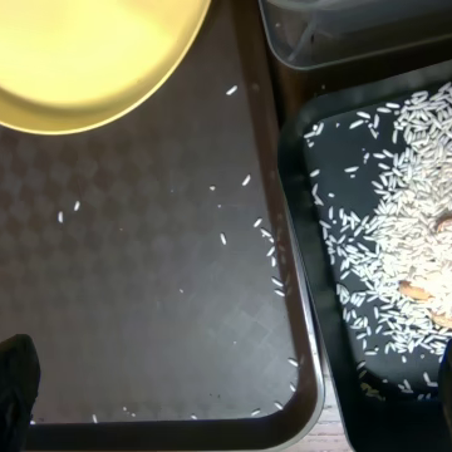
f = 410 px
For the fingers to point straight at the black tray seen at <381, 421>, how much horizontal and vertical travel is needed in centimetres? Return JSON. Positive means left and down.
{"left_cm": -8.3, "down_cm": 12.6}
how far do the fingers have to go forward to get to the black tray seen at <381, 421>
Measure in centimetres. Return JSON.
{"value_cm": 9.2}
